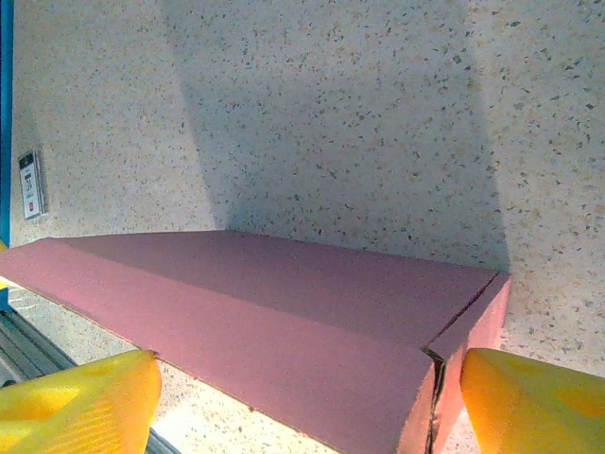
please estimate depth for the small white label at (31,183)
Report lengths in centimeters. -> 48.0 centimeters
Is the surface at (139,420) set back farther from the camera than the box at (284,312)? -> no
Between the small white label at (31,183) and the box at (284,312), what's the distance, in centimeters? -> 51.6 centimeters
